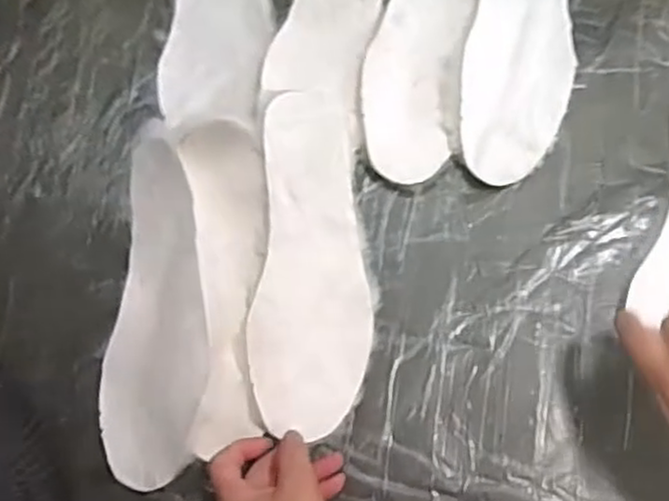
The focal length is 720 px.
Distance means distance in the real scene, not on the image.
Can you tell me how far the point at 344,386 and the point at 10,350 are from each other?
10.30 inches

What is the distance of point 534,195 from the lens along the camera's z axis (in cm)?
58.7

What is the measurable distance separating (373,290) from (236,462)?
170 millimetres

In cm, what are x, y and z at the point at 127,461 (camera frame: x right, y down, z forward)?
(-15.3, 16.2, 55.7)

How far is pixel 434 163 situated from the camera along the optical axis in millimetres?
598

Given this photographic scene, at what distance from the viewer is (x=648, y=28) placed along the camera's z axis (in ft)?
1.993

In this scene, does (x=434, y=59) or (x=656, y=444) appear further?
(x=434, y=59)

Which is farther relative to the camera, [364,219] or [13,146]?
[13,146]

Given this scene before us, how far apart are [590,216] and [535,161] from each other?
0.208ft

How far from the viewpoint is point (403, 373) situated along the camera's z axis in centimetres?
56.0

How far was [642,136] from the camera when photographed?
0.585m

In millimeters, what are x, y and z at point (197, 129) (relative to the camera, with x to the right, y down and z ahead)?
(-97, -86, 593)

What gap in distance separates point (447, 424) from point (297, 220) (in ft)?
0.644

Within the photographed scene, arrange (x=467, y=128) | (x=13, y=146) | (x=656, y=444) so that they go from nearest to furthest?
(x=656, y=444) → (x=467, y=128) → (x=13, y=146)

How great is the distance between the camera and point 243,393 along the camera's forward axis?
56.5 cm

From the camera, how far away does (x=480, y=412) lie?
54.1 centimetres

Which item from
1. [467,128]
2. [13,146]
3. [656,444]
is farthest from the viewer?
[13,146]

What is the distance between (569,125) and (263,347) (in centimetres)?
30.9

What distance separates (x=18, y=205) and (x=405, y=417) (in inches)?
14.31

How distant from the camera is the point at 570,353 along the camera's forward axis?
0.544 meters

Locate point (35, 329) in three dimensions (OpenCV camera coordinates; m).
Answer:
(-0.230, 0.068, 0.613)

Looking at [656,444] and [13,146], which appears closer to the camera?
[656,444]

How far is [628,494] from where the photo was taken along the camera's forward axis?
502mm
